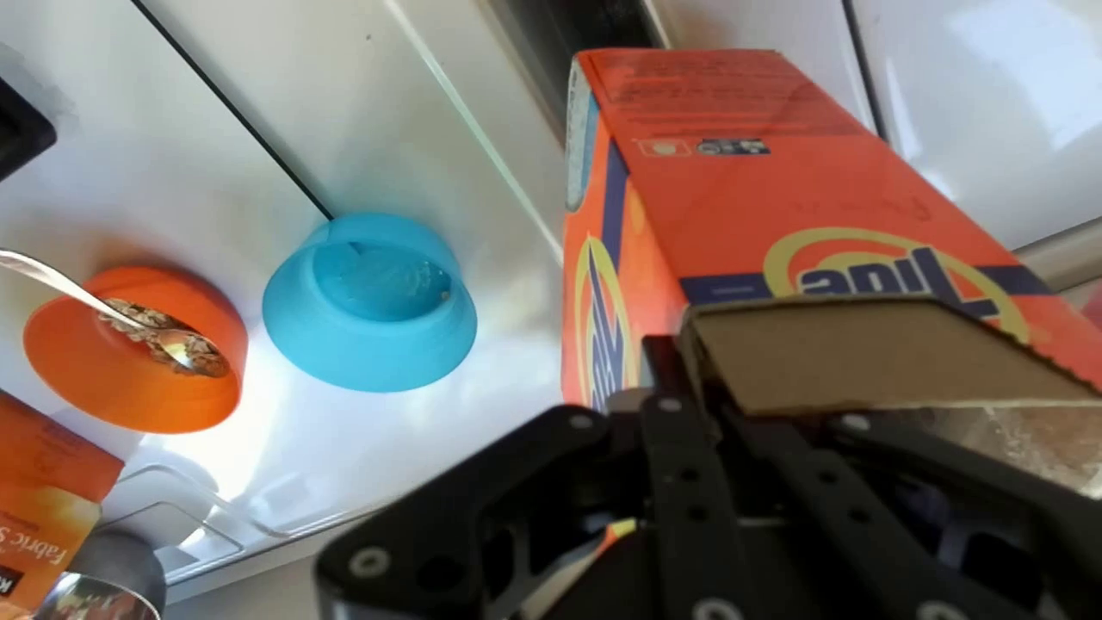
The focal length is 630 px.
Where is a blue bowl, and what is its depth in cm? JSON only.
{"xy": [370, 344], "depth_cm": 41.9}
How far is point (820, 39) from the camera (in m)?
0.320
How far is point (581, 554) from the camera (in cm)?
12.0
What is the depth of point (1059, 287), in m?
0.403
